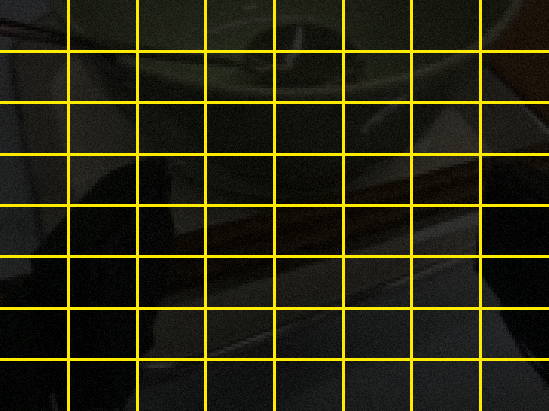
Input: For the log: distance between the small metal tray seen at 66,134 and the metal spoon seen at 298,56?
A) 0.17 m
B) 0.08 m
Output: B
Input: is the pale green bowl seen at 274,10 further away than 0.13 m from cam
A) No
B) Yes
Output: B
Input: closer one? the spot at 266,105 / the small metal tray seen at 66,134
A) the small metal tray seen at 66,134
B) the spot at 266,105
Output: B
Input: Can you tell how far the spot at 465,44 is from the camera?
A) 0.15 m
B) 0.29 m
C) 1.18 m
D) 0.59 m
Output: A
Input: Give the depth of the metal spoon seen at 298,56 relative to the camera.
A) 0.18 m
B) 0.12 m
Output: A
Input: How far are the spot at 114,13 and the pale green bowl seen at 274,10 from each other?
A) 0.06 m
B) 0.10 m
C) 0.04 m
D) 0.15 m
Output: A
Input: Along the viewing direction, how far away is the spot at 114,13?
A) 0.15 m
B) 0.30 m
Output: A
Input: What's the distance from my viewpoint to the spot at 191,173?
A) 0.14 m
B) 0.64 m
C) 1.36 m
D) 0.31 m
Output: A
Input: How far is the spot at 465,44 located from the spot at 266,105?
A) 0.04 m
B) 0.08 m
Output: B
